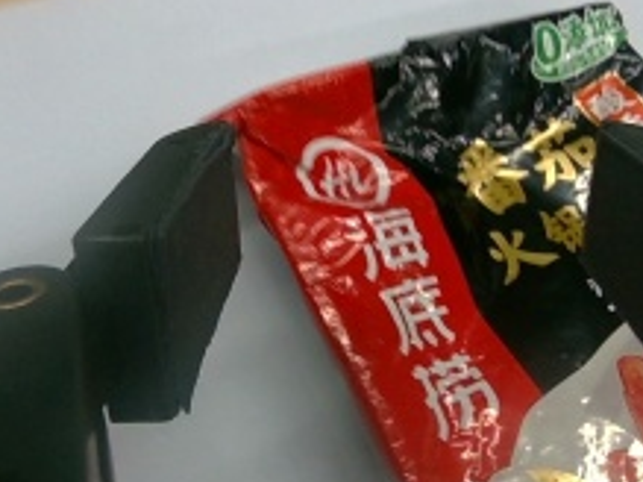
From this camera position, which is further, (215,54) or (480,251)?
(215,54)

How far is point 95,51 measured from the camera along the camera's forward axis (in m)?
0.214

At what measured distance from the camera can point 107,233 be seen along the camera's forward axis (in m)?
0.077

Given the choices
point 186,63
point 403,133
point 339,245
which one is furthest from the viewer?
point 186,63

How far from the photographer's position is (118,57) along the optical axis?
8.40 inches

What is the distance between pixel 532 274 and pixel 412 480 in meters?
0.065

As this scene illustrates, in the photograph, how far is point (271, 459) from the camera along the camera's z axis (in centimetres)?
16.4

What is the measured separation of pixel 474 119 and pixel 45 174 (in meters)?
0.128

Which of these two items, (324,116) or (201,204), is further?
(324,116)

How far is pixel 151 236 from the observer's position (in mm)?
76

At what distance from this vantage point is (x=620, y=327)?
16.0 centimetres

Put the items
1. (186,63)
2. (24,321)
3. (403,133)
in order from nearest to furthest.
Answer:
1. (24,321)
2. (403,133)
3. (186,63)

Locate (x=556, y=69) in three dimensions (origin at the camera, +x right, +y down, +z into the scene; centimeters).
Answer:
(7.7, -5.6, 20.0)

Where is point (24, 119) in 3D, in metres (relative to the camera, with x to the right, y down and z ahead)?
(-0.090, -0.037, 0.199)

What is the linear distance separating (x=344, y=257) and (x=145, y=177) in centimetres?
7.7

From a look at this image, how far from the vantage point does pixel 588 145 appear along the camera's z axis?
19.2 centimetres

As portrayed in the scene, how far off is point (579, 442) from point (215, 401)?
8.9 cm

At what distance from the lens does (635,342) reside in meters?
0.157

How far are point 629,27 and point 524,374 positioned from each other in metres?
0.176

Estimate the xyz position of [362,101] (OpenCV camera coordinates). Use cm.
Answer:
(1.2, -4.0, 18.1)

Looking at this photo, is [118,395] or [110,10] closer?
[118,395]

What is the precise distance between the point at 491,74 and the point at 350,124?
0.052 m

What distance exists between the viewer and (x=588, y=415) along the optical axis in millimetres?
144
